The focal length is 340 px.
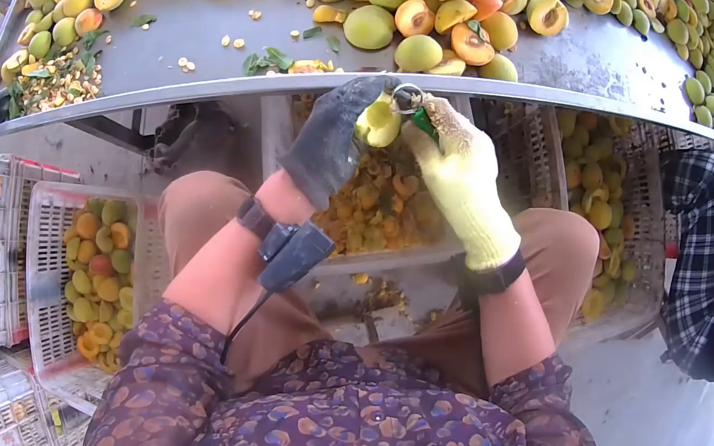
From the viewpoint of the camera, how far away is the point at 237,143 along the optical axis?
0.76 m

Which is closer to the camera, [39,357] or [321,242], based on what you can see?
[321,242]

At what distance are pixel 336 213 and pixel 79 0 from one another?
690 mm

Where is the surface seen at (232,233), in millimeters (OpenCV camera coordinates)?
(-113, 10, 297)

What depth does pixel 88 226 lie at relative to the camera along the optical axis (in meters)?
0.64

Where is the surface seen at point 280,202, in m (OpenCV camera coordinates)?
(-0.068, -0.019, 0.300)

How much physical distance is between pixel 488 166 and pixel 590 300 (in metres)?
0.58

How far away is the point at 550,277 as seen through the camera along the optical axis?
0.35 m

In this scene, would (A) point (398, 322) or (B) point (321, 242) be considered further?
(A) point (398, 322)

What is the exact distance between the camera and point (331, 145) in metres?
0.29

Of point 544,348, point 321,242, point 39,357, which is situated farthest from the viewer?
point 39,357

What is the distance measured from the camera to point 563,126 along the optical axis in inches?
27.05

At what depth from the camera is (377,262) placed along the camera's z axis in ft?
1.85

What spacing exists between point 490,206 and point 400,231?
15.01 inches

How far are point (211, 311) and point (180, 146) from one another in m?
0.51

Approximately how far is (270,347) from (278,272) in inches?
6.07

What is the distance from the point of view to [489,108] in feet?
2.80

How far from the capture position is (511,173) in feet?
2.54

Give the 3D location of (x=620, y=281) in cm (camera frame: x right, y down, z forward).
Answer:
(71.5, 16.5, 70.4)

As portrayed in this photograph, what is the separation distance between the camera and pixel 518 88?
0.39 meters

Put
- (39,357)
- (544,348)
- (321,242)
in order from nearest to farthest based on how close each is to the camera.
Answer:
(321,242) < (544,348) < (39,357)

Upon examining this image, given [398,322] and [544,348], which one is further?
[398,322]

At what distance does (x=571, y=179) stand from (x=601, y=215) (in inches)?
4.40
